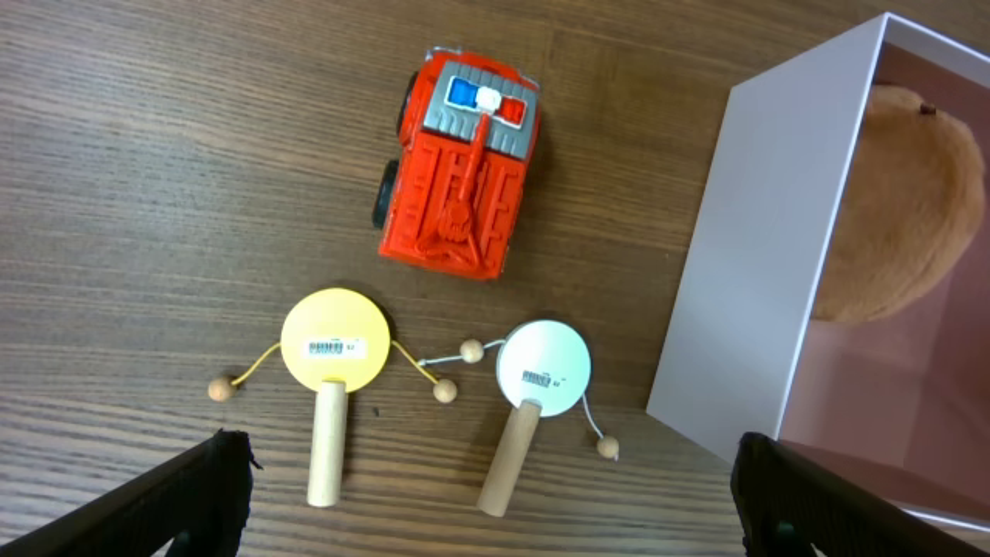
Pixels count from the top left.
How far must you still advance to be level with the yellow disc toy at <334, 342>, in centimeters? About 12.8 cm
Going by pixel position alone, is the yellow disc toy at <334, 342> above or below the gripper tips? Above
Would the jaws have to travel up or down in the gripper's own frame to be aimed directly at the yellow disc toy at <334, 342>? Down
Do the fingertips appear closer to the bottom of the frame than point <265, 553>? Nope
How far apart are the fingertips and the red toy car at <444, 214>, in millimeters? About 104 mm
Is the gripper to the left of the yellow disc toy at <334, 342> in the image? Nope
